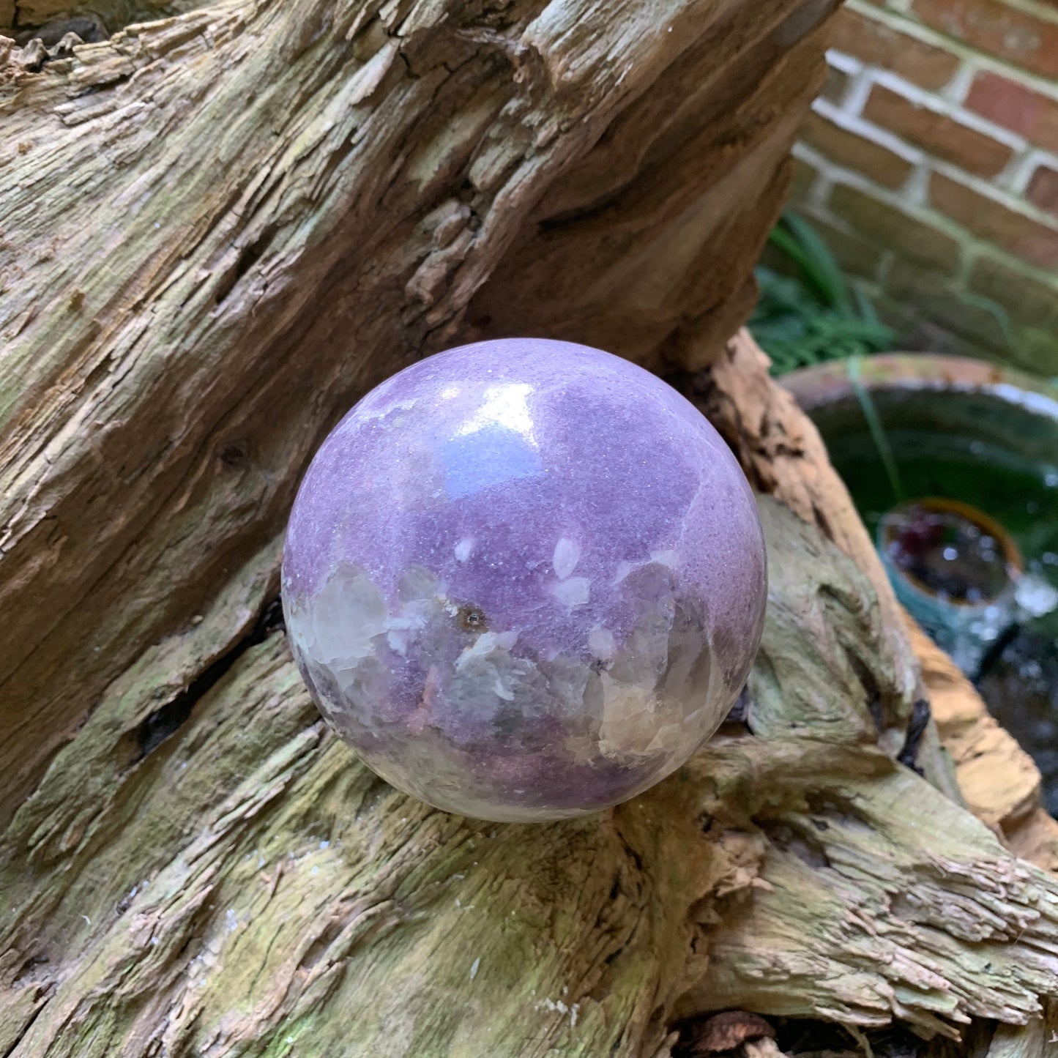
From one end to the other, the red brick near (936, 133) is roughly 20 cm.
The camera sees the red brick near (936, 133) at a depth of 185 cm.
